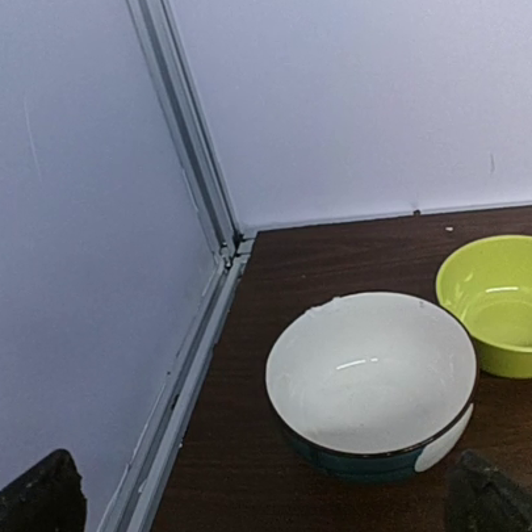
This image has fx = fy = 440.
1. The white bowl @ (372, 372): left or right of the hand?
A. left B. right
B
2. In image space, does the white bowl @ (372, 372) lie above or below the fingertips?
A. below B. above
B
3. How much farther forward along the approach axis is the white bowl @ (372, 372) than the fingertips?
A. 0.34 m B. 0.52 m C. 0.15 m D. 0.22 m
C
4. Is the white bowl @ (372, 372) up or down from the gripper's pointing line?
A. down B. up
A
